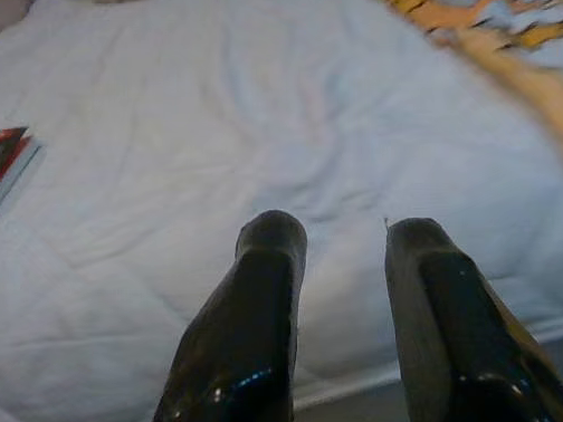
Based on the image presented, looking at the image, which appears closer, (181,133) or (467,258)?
(467,258)

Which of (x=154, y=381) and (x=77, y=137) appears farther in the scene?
(x=77, y=137)

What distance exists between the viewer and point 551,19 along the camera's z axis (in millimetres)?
484

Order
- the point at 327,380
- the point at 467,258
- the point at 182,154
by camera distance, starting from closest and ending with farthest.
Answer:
1. the point at 467,258
2. the point at 327,380
3. the point at 182,154

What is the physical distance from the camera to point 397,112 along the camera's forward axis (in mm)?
413

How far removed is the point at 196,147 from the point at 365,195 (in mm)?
178

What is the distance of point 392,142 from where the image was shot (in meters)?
0.380

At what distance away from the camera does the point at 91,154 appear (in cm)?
45.9

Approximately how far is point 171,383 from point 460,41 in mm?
529

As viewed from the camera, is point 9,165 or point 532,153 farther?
point 9,165

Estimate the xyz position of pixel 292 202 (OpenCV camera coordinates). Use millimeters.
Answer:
(9, -6, 355)

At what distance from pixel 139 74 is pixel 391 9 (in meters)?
0.355

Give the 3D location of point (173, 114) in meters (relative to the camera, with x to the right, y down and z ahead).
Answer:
(-0.115, -0.104, 0.497)

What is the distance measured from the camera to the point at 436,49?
1.634 feet

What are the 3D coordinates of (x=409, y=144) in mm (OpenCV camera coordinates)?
(107, -55, 374)

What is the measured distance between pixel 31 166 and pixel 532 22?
0.550 meters

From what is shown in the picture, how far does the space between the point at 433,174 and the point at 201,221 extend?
18.4cm

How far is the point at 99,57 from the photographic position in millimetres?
693

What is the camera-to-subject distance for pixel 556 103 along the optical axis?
0.376m

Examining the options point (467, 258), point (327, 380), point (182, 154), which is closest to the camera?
point (467, 258)

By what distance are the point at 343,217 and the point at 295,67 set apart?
0.263 m

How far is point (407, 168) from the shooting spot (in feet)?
1.164

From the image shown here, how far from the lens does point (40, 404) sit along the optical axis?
1.061 ft
